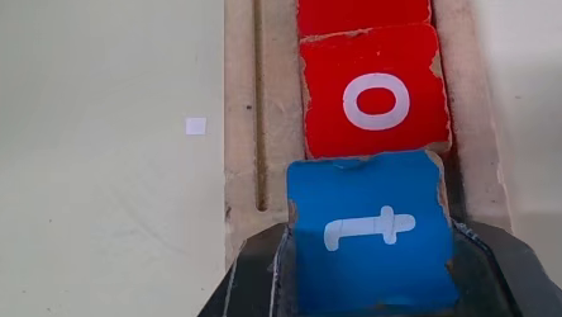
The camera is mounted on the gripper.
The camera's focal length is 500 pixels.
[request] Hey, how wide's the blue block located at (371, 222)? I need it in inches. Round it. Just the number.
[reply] 1
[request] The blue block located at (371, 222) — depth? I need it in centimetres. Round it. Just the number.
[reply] 9
